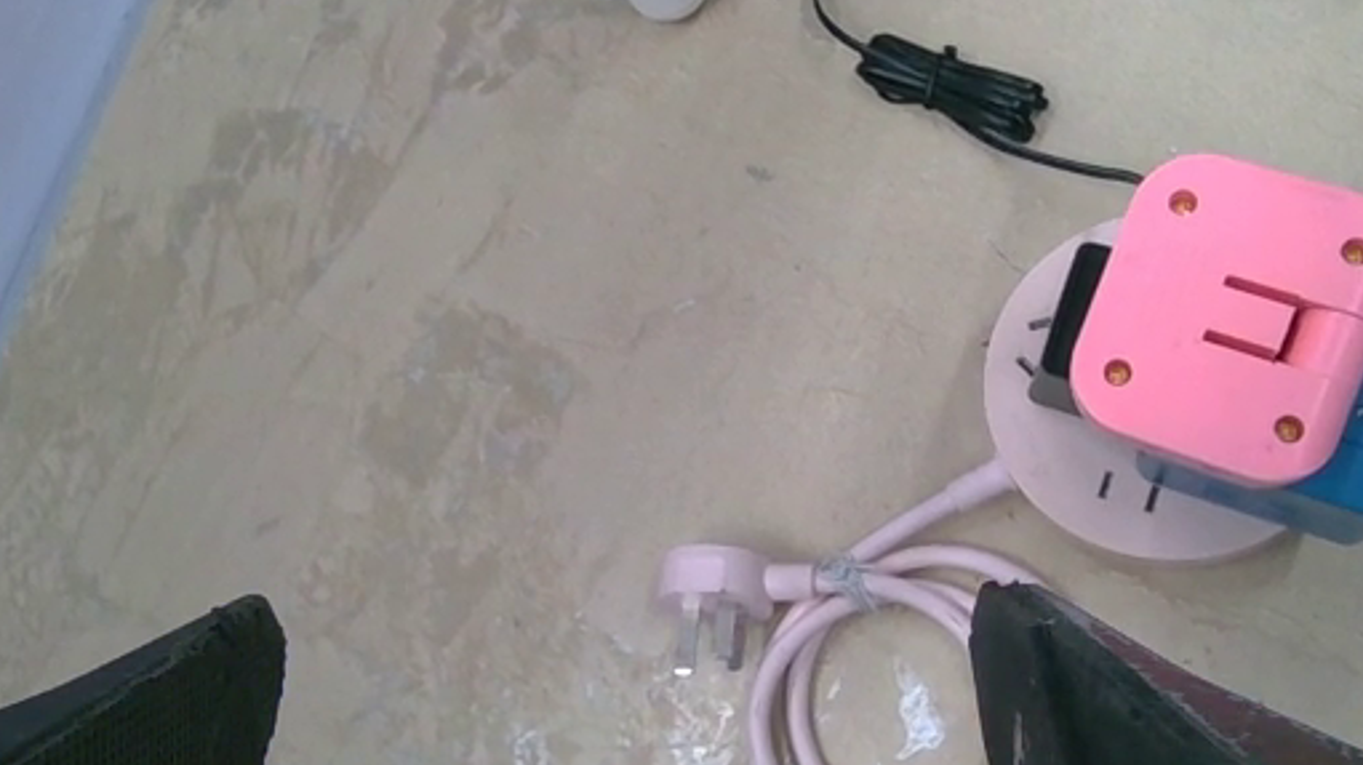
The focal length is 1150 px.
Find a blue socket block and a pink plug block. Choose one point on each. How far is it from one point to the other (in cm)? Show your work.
Blue socket block: pixel (1348, 502), depth ≈ 24.4 cm
Pink plug block: pixel (1246, 289), depth ≈ 24.5 cm
Gap across the image ≈ 5.1 cm
Depth gap = 24.5 − 24.4 = 0.1 cm
Straight-line distance = √(gap across the image² + depth gap²) = √(5.1² + 0.1²) = 5.1 cm
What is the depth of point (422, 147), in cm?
46.3
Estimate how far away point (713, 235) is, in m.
0.41
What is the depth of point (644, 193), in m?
0.42
